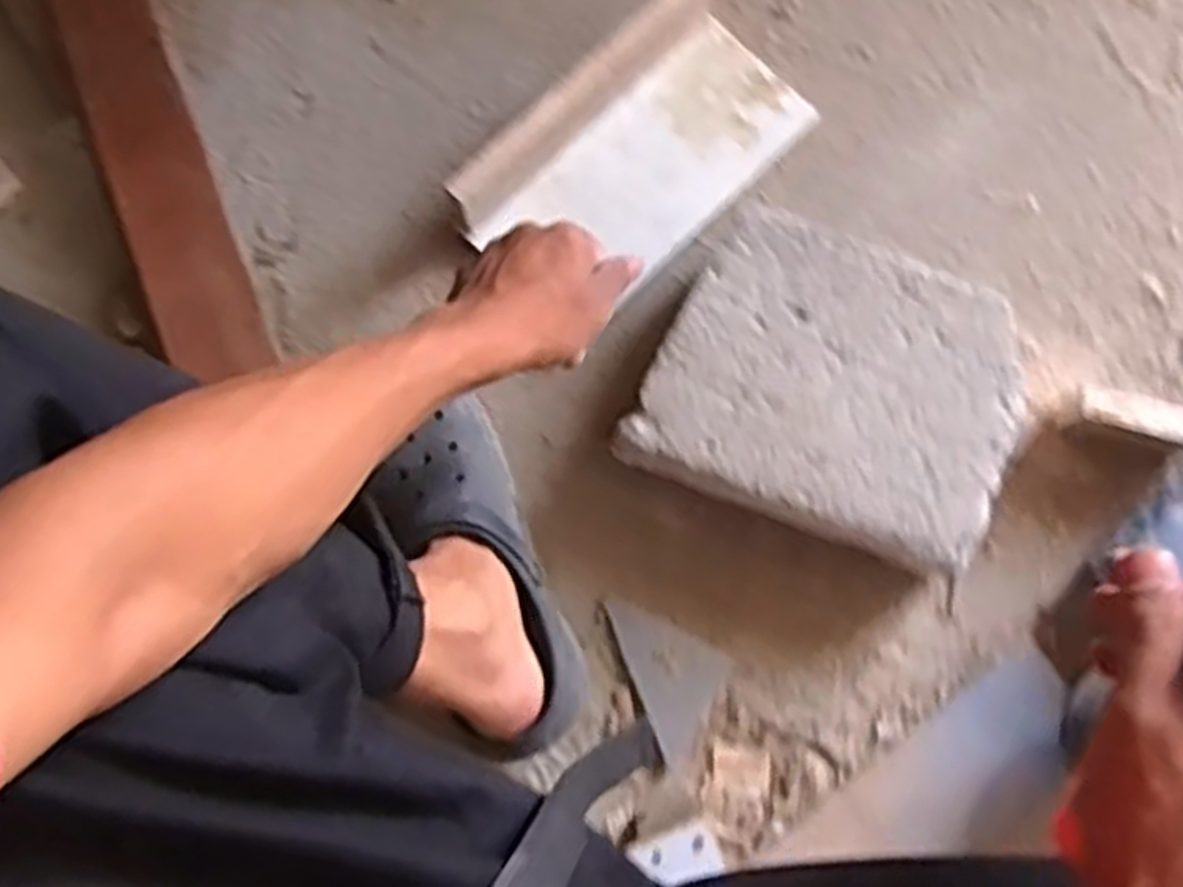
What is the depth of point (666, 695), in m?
0.78
